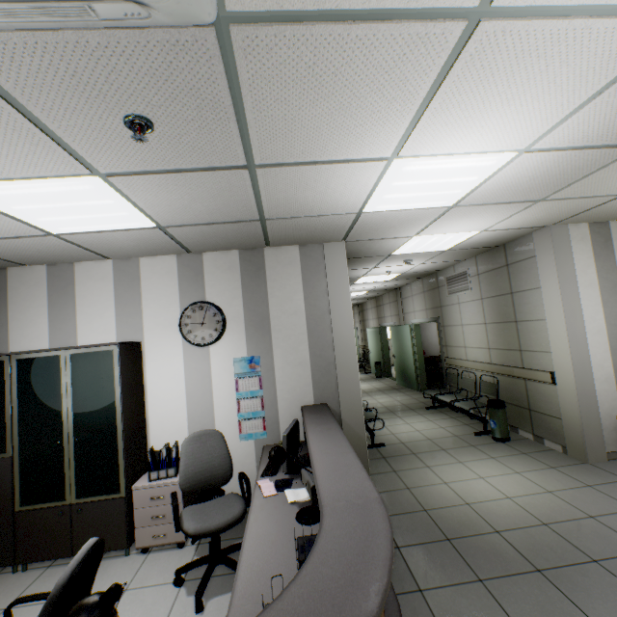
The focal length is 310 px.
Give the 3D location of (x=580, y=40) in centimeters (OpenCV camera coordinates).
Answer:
(121, -120, 137)

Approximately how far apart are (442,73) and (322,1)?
72 cm

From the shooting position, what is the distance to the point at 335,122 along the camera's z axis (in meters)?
1.76

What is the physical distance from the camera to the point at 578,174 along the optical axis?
2.77m

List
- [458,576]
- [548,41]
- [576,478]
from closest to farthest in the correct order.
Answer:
[548,41], [458,576], [576,478]

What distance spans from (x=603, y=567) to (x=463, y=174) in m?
3.39

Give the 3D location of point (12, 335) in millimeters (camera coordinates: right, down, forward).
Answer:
(-3654, 339, 3803)

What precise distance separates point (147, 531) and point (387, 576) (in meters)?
3.16

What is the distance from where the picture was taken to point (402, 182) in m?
2.60

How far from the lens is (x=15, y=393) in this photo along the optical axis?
10.6ft

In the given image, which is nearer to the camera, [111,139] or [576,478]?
[111,139]

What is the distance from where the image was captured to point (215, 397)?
3.91m

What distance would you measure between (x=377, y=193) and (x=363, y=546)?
253 centimetres

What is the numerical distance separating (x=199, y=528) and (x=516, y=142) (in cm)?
384

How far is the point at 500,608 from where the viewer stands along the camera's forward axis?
2229mm

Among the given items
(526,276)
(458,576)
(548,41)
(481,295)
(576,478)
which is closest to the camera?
(548,41)

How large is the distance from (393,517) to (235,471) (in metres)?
1.92

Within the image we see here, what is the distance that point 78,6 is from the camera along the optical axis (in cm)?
99

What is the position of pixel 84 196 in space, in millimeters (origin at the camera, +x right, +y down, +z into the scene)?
(-1670, -837, 2299)

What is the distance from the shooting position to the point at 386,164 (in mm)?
2299

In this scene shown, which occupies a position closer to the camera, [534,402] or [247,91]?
[247,91]

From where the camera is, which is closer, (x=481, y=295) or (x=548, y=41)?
(x=548, y=41)

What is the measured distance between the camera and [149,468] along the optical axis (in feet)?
11.1
